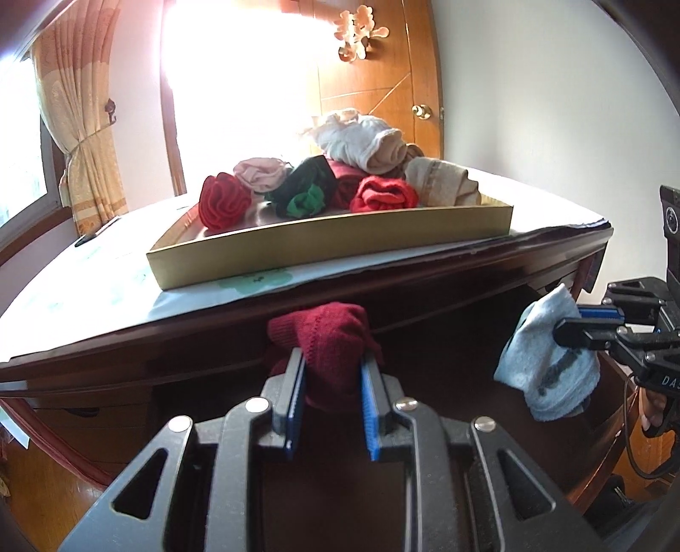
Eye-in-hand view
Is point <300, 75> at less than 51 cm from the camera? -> No
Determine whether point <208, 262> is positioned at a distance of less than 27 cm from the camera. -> Yes
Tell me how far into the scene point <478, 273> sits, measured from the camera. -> 17.1 cm
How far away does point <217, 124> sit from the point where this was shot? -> 102.6 cm
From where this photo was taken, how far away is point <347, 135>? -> 26.5 cm
